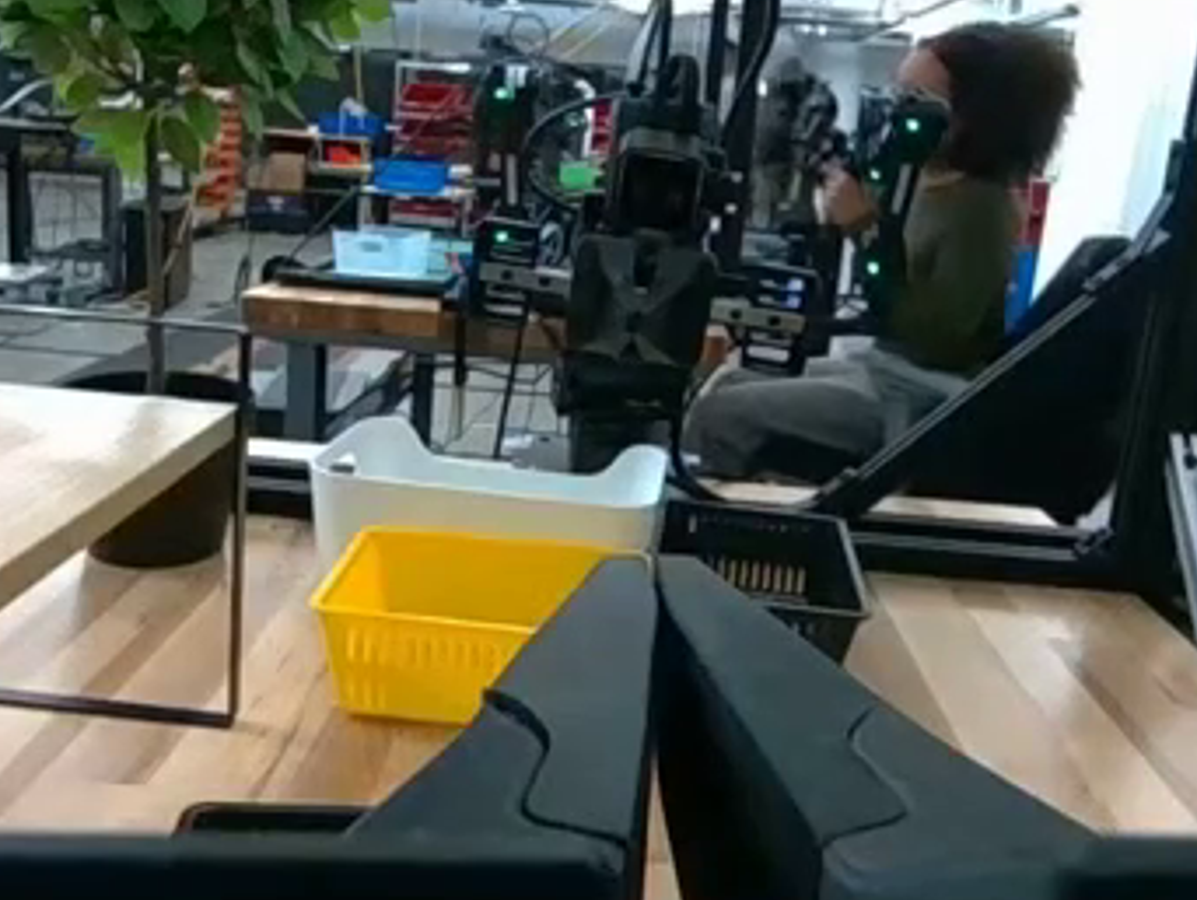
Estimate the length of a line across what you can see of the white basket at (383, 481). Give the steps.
Real size ≈ 20.8 cm
Opposite edges: (311, 498), (664, 471)
Apparent size = √((664 − 311)² + (498 − 471)²) = 354 px
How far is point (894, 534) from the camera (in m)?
0.79
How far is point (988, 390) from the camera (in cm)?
74.5
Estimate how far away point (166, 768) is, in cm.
47.5
